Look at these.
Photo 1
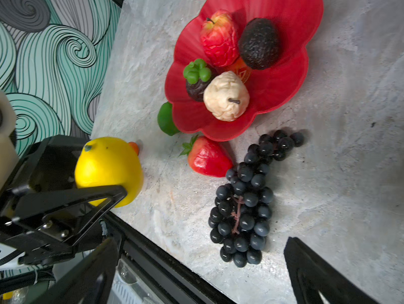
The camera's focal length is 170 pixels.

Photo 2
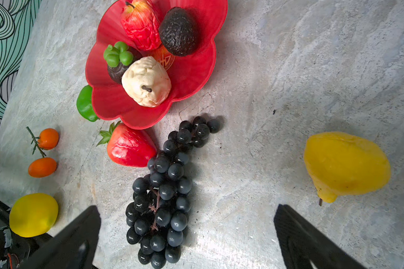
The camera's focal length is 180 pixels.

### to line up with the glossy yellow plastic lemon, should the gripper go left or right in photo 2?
Right.

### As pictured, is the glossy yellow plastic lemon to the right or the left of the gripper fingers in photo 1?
Left.

